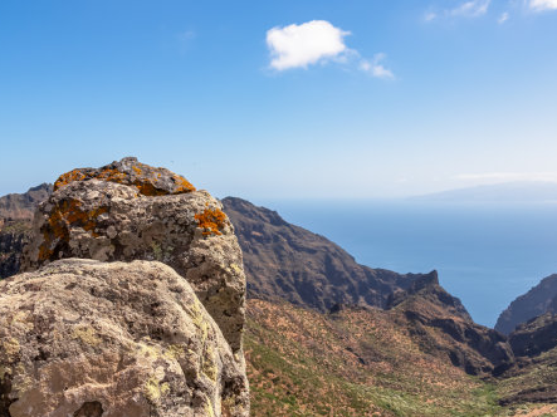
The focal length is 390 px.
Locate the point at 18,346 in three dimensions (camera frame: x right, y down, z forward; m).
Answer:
(-2.38, 1.27, 3.70)

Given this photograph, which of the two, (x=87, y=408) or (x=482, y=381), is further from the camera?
(x=482, y=381)

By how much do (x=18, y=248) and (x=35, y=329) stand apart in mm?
63606

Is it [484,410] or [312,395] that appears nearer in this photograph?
[312,395]

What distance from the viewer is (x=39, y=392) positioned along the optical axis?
3.55 m

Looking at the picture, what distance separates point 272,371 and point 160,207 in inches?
1246

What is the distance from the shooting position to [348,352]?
64.2 metres

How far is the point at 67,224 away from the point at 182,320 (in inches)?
177

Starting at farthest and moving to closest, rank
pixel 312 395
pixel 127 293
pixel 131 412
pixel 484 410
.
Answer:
pixel 484 410 > pixel 312 395 > pixel 127 293 > pixel 131 412

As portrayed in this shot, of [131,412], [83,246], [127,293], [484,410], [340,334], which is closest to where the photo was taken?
[131,412]

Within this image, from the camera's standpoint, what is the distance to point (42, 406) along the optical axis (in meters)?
3.52

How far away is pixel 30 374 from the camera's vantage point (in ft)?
11.8

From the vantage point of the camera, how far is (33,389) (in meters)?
3.56

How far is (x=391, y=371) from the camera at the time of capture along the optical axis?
64.4 m

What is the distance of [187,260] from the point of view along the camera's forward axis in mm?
7393

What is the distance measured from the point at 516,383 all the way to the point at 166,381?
8335cm

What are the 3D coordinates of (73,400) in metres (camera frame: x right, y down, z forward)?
(-1.85, 1.75, 3.59)

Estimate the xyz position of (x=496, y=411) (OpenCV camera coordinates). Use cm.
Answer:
(3118, 2915, 5244)

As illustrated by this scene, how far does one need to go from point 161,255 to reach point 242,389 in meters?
2.86

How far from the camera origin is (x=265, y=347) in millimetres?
43823

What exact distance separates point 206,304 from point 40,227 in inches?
148

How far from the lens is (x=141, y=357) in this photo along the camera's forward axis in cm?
394
